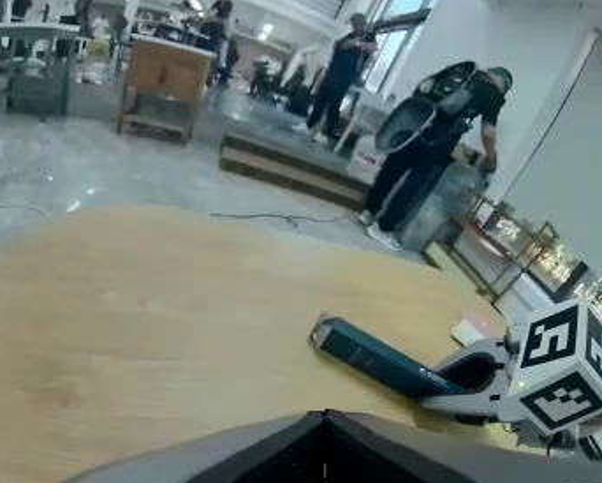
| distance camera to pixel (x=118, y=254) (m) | 0.3 |
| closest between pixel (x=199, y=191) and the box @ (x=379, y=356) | box @ (x=379, y=356) |
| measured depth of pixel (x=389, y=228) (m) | 2.0 |
